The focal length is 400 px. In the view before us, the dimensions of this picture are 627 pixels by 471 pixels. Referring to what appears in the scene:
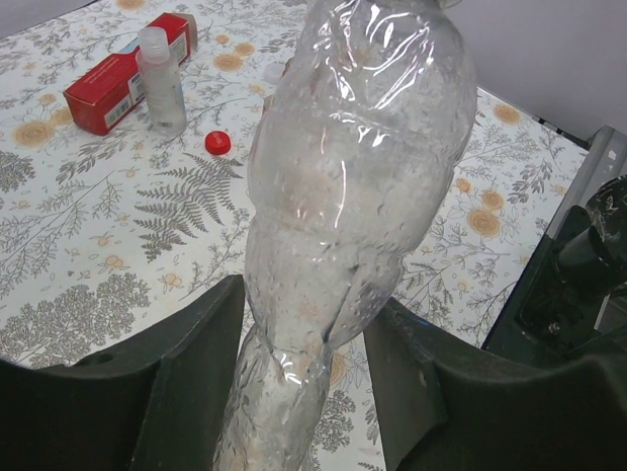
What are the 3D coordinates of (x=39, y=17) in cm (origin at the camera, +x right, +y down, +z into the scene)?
(-39.8, -31.6, 56.8)

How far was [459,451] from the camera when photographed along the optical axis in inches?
2.43

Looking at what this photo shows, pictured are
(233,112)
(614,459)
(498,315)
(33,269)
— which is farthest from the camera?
(233,112)

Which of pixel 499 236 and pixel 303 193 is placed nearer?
pixel 303 193

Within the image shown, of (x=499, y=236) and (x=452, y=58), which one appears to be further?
(x=499, y=236)

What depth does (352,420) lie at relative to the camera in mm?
332

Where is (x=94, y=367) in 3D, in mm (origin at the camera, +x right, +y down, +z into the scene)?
(-39, 24, 70)

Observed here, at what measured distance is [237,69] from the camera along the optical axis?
55.3cm

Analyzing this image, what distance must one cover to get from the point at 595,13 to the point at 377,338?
0.61 meters

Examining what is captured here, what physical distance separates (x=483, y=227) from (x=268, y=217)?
41.9 centimetres

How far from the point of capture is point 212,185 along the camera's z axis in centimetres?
44.0

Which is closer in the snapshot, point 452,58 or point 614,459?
point 614,459

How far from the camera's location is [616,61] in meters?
0.54

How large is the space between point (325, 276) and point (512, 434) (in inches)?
2.19

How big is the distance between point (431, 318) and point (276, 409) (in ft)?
1.04

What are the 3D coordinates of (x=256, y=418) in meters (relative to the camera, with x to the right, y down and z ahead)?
(-0.016, 0.050, 0.106)

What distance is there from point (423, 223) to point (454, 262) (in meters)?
0.36

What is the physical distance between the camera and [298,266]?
0.10 metres

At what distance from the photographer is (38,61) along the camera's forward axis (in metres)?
0.51

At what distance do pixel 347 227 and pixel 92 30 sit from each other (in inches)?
24.83

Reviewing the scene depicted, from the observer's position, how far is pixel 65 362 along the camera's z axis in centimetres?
32.2

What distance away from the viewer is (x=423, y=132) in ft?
0.30

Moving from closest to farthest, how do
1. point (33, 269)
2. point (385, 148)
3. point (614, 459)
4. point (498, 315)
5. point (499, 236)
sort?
point (614, 459), point (385, 148), point (33, 269), point (498, 315), point (499, 236)
